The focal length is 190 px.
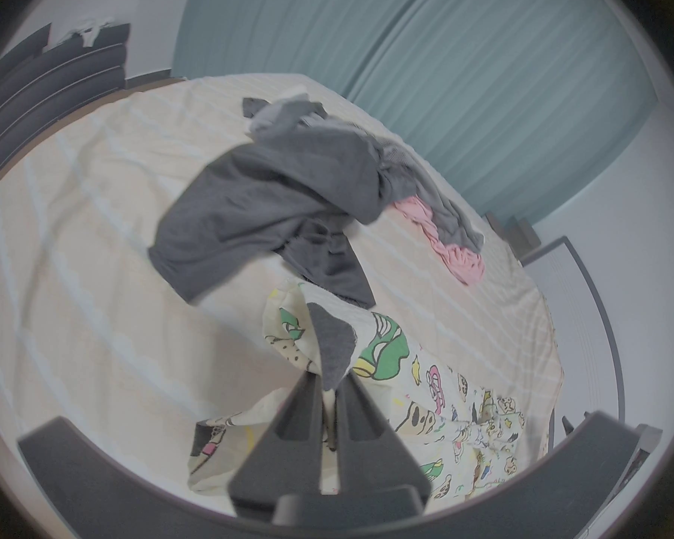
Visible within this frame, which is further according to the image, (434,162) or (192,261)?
(434,162)

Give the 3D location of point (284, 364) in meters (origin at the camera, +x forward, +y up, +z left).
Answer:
(0.163, -0.087, 0.047)

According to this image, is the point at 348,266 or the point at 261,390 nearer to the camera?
the point at 261,390

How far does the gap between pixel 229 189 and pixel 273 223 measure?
52mm

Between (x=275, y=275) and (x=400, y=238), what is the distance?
264 mm

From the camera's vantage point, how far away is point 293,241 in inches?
7.22

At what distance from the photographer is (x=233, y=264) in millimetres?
157

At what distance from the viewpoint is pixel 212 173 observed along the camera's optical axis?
6.06 inches

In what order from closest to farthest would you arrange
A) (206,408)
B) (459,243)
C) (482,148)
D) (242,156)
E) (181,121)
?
1. (206,408)
2. (242,156)
3. (181,121)
4. (459,243)
5. (482,148)

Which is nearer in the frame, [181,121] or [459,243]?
[181,121]

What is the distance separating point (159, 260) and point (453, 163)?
155.1 centimetres

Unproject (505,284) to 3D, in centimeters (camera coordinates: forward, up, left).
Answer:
(68.6, -7.0, -73.3)

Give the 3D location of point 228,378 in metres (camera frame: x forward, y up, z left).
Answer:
(0.133, -0.090, 0.088)

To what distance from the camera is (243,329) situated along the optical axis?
157mm

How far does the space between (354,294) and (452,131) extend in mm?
1376

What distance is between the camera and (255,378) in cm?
14.5

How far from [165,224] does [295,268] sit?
0.129 metres

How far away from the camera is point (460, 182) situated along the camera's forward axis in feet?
3.926

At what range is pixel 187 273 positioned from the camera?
130mm

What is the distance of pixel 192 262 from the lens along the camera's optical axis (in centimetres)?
13.3

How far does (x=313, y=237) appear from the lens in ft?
0.647

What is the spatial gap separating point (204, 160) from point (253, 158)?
13.7 centimetres

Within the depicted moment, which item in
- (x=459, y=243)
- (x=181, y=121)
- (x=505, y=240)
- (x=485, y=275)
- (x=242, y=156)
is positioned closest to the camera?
(x=242, y=156)
